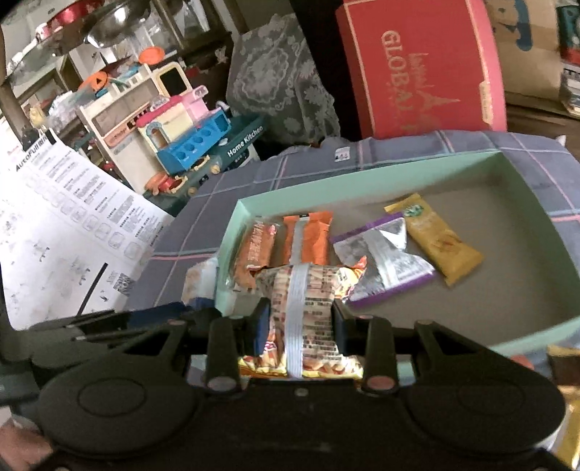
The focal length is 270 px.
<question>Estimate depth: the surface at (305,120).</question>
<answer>93.8 centimeters</answer>
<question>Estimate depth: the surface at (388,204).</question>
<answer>34.0 centimeters</answer>
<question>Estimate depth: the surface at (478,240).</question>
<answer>25.5 centimeters</answer>
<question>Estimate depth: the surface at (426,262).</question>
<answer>24.6 centimeters</answer>
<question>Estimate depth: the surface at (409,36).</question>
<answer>40.3 centimeters</answer>
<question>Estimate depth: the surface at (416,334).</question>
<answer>7.7 centimeters</answer>
